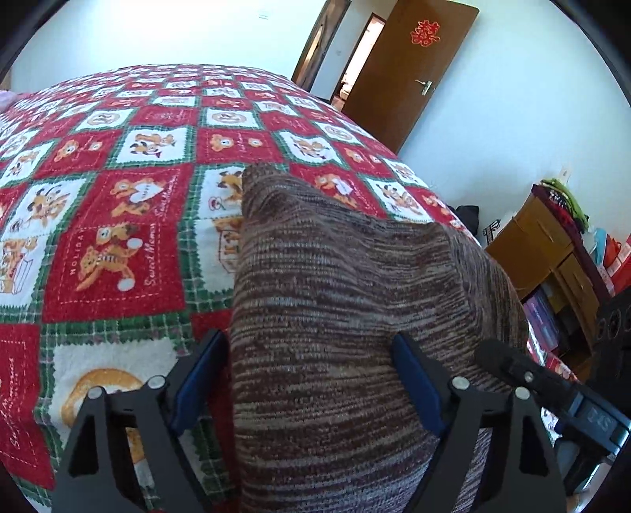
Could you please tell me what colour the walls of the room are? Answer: The walls are white with a pale bluish tint.
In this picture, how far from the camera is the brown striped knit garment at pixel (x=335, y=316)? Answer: Estimated at 10.8 cm.
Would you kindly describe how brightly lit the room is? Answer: Brightly and fairly evenly lit
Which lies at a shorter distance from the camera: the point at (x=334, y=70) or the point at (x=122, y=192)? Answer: I'd say the point at (x=122, y=192).
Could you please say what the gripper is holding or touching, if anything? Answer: Apparently a brown striped knitted fabric item
